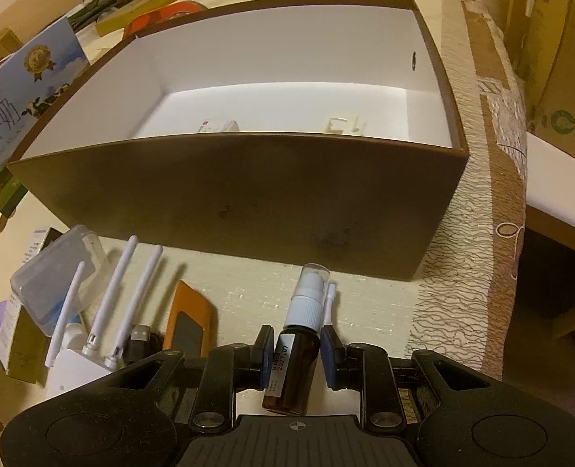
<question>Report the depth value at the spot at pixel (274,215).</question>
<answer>0.163 m</answer>
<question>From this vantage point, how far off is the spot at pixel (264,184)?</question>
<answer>0.141 m</answer>
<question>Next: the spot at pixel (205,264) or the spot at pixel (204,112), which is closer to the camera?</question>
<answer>the spot at pixel (205,264)</answer>
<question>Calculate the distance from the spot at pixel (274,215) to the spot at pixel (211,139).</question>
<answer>0.057 m</answer>
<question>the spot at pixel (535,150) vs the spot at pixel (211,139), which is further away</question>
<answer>the spot at pixel (535,150)</answer>
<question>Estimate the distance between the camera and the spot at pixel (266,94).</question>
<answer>0.337 m</answer>
